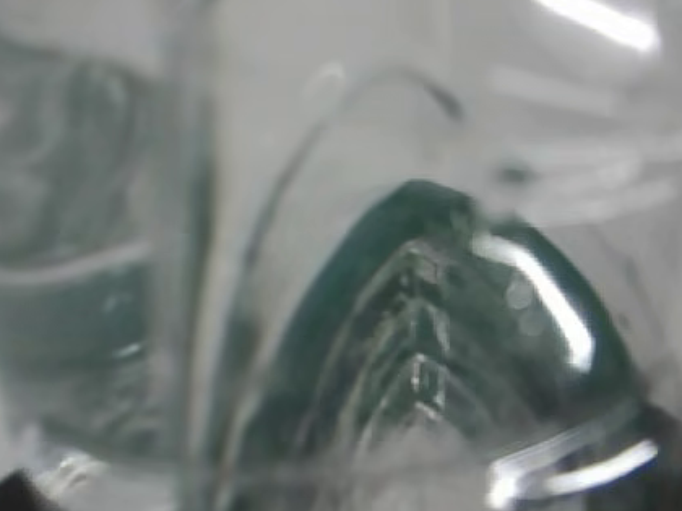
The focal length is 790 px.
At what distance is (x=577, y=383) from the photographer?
9.9cm

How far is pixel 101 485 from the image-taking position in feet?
0.273

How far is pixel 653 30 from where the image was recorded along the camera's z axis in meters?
0.331

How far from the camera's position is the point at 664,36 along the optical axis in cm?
33.1

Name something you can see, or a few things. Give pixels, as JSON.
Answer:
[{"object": "bottle", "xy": [372, 273]}]

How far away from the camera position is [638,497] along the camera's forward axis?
0.076 metres

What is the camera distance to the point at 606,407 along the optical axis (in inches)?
3.64

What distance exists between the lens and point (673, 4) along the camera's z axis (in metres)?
0.329
